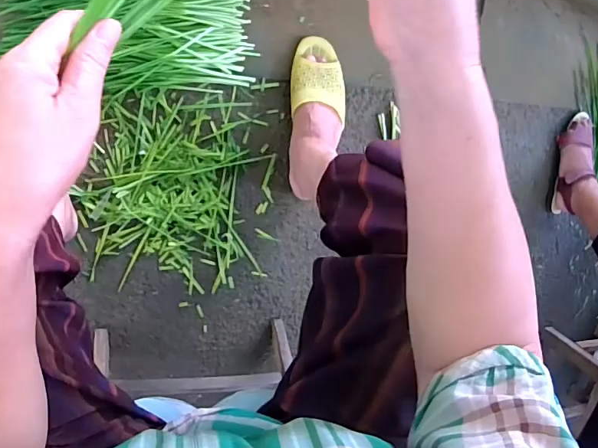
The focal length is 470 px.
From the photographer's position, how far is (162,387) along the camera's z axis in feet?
2.425

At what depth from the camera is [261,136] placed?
77.1 cm

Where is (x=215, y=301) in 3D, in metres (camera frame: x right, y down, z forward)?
(-0.144, 0.139, 0.824)

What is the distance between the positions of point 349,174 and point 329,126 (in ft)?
0.730

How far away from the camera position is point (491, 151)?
0.819 feet

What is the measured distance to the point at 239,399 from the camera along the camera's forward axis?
1.650 ft

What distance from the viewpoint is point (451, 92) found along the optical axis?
0.755 ft

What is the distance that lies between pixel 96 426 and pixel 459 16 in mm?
390

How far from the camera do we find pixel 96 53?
230 mm

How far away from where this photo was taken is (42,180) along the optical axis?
204 millimetres

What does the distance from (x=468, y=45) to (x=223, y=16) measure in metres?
0.557

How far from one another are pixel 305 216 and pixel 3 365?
634 mm

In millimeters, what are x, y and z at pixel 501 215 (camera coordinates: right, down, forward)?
(123, -1, 266)

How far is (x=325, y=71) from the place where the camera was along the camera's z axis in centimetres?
73.9

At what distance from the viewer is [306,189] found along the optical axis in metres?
0.733

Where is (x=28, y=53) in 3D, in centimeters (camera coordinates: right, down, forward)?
(-13.3, -8.5, 19.6)
